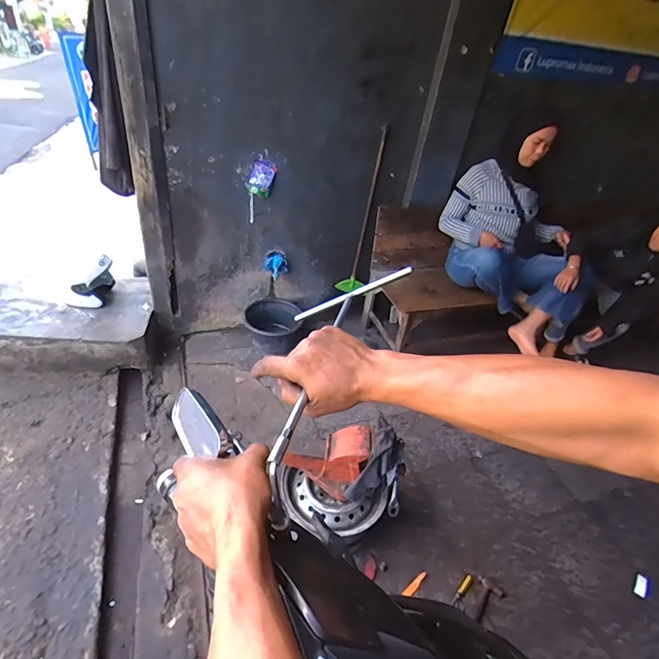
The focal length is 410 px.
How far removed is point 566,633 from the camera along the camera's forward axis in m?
1.188

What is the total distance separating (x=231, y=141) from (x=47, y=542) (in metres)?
1.508

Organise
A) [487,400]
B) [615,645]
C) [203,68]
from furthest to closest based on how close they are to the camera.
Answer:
1. [203,68]
2. [615,645]
3. [487,400]

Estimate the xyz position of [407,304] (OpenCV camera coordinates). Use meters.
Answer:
(0.350, -0.113, 1.838)

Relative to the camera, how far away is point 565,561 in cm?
134.7

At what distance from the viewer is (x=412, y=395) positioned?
0.401m

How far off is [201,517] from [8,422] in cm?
169.0

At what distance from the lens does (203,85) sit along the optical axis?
1.449 metres

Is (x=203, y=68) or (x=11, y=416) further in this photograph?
(x=11, y=416)

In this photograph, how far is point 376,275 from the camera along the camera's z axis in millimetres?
1980

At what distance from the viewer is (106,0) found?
126.0cm

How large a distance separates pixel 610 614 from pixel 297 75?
207.8 centimetres

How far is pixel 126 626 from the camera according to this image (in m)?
1.152

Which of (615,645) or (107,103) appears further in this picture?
(107,103)

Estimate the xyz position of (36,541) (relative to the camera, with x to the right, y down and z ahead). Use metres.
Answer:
(-0.908, 0.658, 1.266)

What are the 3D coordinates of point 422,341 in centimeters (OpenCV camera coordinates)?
(43.5, 5.4, 190.2)

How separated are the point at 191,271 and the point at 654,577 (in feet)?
6.763

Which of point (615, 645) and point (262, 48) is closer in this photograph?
point (615, 645)

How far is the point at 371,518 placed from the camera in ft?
4.166

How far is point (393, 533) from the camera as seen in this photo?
1.338 meters

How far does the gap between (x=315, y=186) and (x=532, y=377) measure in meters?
1.564

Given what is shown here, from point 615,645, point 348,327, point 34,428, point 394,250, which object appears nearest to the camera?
point 615,645

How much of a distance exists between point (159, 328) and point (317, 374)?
1682 mm
